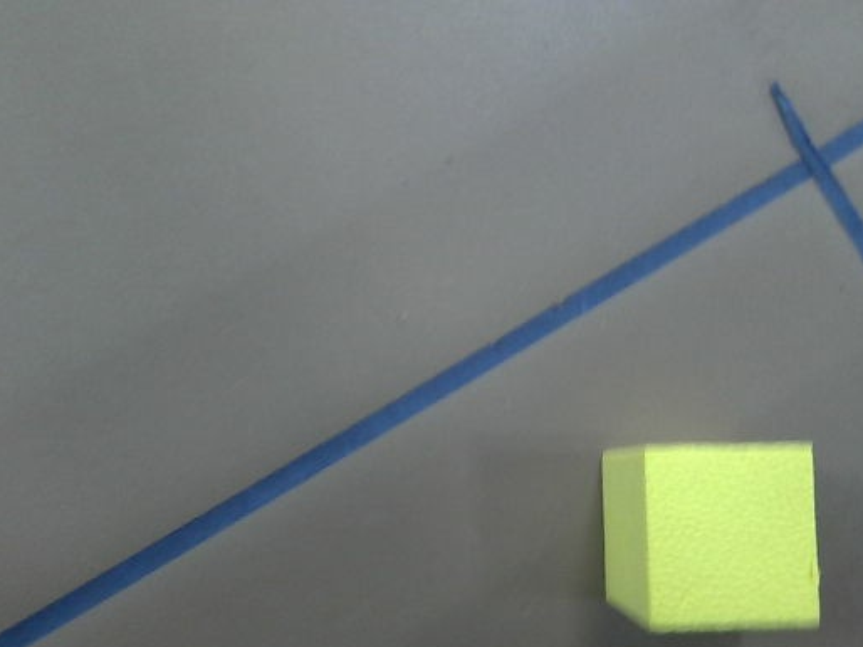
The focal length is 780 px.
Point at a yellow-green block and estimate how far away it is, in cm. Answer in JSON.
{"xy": [709, 525], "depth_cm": 26.4}
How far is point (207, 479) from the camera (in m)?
0.314
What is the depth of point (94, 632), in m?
0.306
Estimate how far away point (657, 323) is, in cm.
33.3
